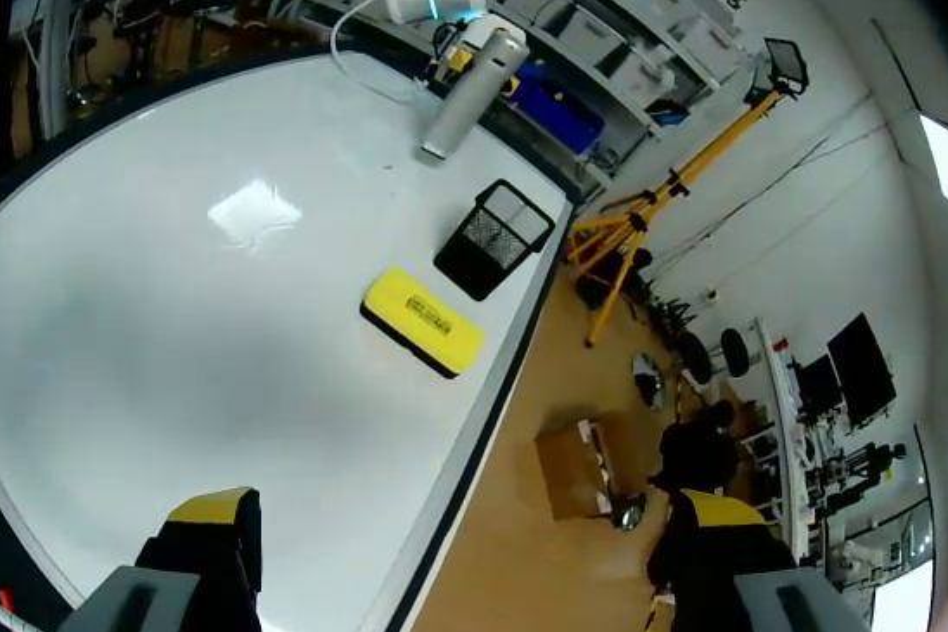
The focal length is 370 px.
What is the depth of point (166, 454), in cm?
17.7
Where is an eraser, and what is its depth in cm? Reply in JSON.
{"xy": [422, 321], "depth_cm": 31.3}
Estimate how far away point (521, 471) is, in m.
1.258
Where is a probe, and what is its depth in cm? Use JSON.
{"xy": [462, 87], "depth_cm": 36.0}
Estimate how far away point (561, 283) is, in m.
1.950
